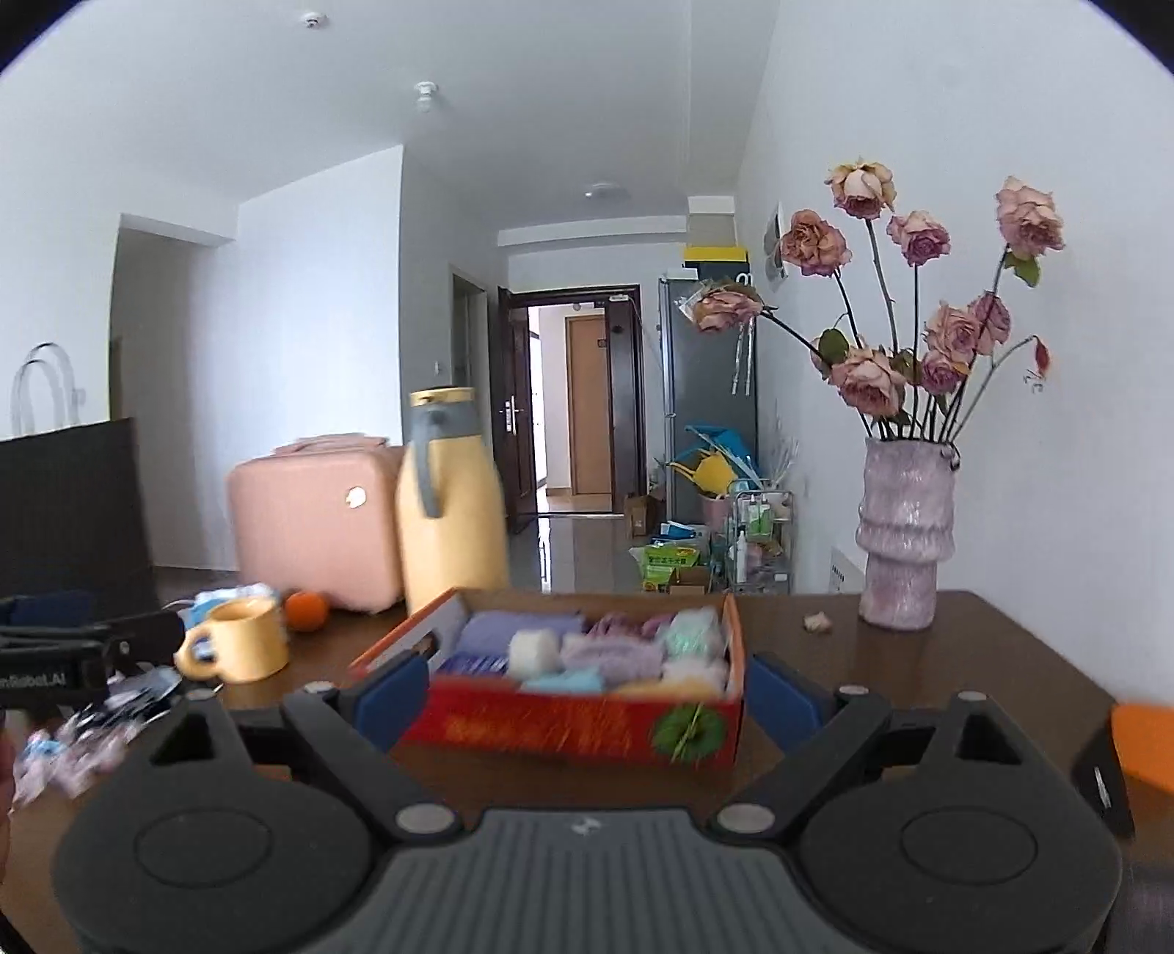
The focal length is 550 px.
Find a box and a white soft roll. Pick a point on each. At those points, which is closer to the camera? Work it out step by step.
Box: pixel (470, 713), depth ≈ 40.8 cm
White soft roll: pixel (532, 647), depth ≈ 49.9 cm
Depths: 40.8 < 49.9
Closer: box
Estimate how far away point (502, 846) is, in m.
0.051
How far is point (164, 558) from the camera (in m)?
3.294
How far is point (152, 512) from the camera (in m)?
3.216
